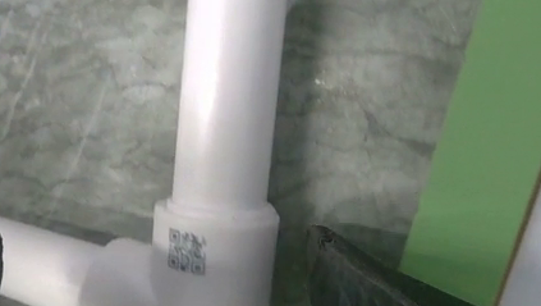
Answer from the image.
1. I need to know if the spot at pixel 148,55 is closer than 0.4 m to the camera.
Yes
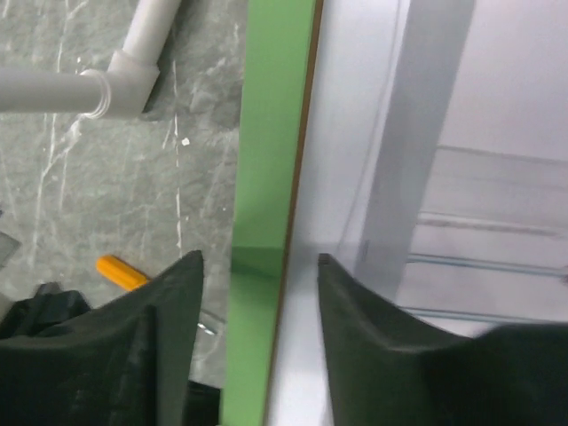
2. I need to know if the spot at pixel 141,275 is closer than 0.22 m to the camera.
No
